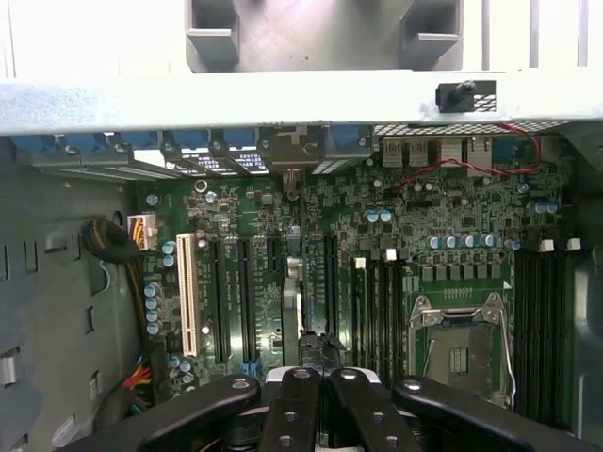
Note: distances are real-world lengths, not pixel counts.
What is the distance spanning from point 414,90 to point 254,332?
207 mm

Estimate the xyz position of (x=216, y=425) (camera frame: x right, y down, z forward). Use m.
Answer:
(-0.021, 0.049, 0.092)

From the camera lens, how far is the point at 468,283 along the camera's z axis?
27.6 cm

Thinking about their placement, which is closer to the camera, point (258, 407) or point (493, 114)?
point (258, 407)

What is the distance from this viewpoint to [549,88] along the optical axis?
11.8 cm

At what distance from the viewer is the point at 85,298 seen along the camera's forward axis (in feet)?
0.673

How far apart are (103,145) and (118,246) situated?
0.272ft

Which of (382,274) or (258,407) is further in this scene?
(382,274)

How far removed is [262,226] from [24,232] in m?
0.142

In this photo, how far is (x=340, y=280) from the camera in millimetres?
271

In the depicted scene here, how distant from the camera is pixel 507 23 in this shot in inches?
11.22

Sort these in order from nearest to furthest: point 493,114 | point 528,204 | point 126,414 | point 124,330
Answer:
point 493,114 → point 126,414 → point 124,330 → point 528,204

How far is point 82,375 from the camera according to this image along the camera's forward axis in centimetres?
19.9

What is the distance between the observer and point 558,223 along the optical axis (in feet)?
0.903

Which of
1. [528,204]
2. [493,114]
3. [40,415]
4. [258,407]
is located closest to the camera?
[258,407]

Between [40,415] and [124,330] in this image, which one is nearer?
[40,415]

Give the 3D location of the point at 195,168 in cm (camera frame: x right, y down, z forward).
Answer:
(-5.7, -3.4, 20.2)

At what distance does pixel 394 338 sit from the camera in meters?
0.275

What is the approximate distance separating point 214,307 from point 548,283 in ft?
0.818

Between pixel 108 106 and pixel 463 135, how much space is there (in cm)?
20.1

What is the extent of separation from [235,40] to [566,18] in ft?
0.846

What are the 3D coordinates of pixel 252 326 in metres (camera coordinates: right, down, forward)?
(-0.035, 0.070, 0.271)

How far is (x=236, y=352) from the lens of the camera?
0.271 m
